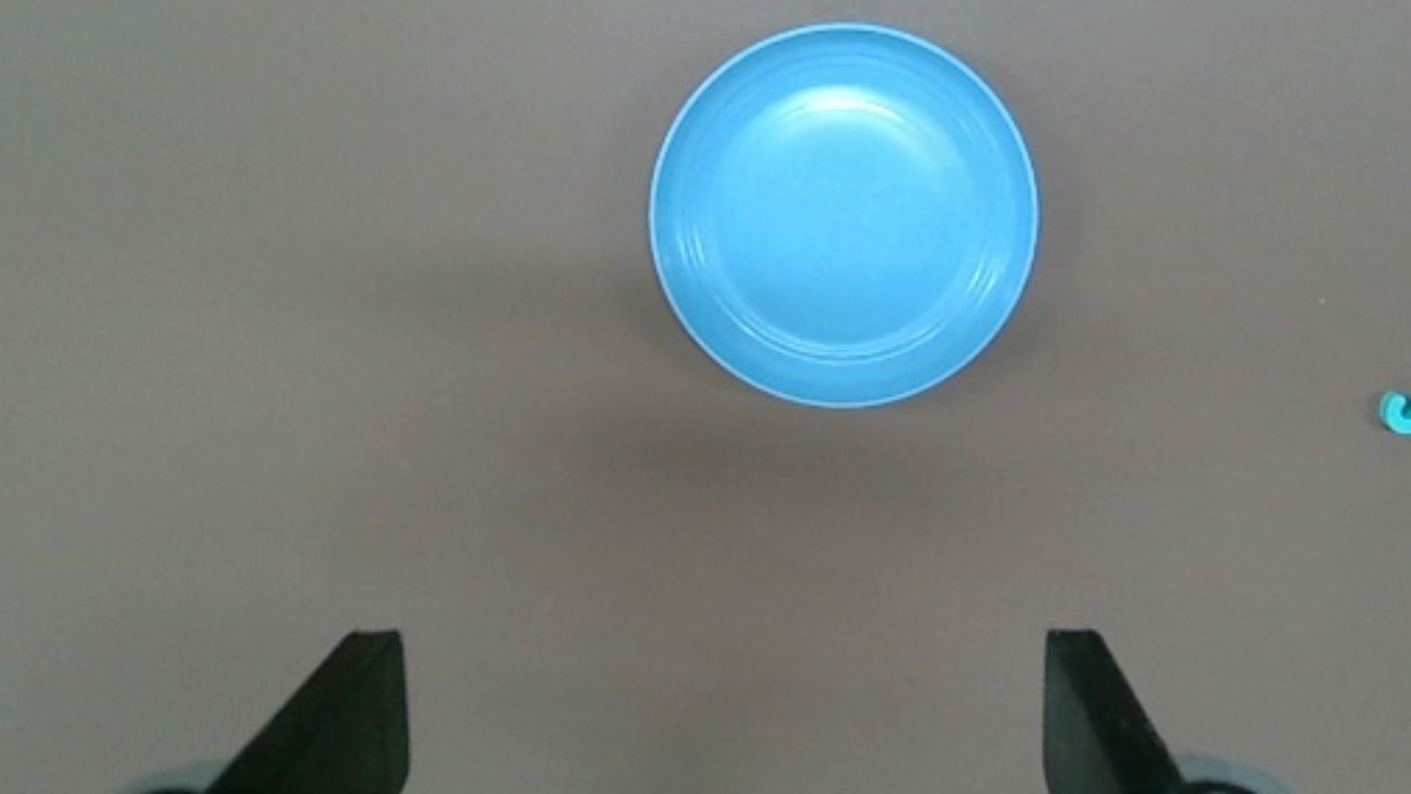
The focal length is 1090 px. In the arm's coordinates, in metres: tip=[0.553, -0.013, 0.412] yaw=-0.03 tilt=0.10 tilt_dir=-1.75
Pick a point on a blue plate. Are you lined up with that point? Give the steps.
Blue plate: pixel (845, 213)
Where the gripper would land: (788, 214)
Error right in the picture ≈ 0.029 m
Error up in the picture ≈ 0.000 m
Picture right, in the arm's axes = (cos(yaw), sin(yaw)) = (cos(-0.03), sin(-0.03)) = (1.000, -0.030)
Picture up, in the arm's axes = (-sin(yaw), cos(yaw)) = (0.030, 1.000)
Move = error right × picture right + error up × picture up = 0.029 × (1.000, -0.030) + 0.000 × (0.030, 1.000) = (0.029, -0.001) m
New position = tip + move = (0.553, -0.013) + (0.029, -0.001) = (0.582, -0.014) m
Length of the move = √(0.029² + (-0.001)²) = 0.029 m
Lined up (within 0.02 m)? 0.029 ≥ 0.02, so no
